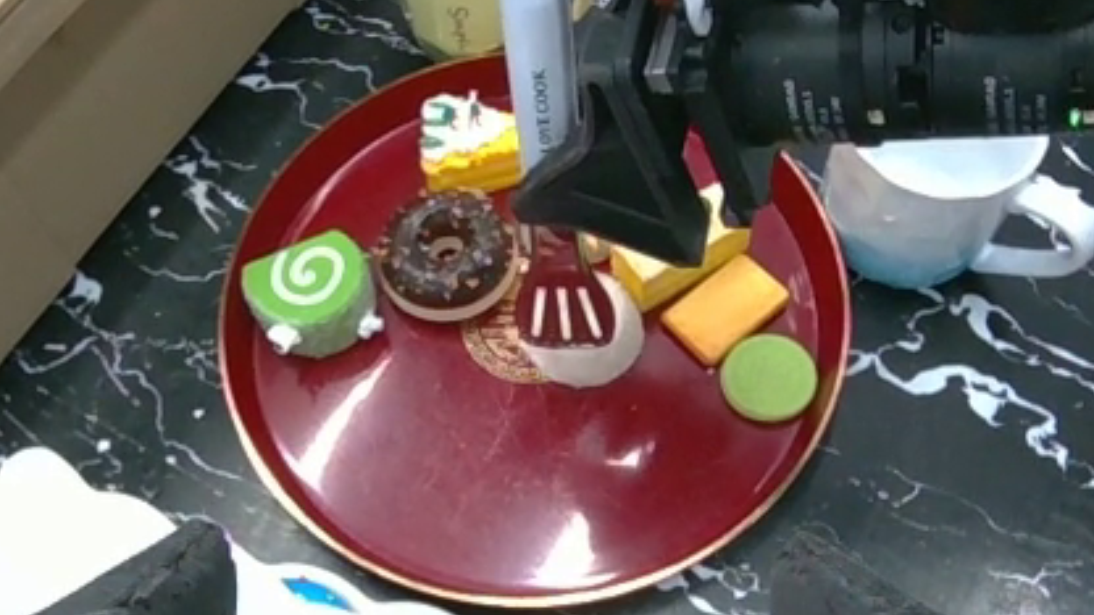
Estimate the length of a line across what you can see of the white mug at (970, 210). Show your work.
Physical size ≈ 10.8 cm
Opposite edges: (833, 219), (1085, 204)
Size in the image = sqrt((1085 - 833)^2 + (219 - 204)^2) = 252 px
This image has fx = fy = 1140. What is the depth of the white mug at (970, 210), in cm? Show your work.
Depth = focal length * physical size / size in the image = 1140 * 10.8 / 252 = 48.9 cm
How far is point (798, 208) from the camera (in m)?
0.569
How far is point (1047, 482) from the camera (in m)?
0.521
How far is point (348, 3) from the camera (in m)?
0.665
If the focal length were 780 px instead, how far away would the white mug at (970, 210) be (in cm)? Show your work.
Depth = focal length * physical size / size in the image = 780 * 10.8 / 252 = 33.4 cm
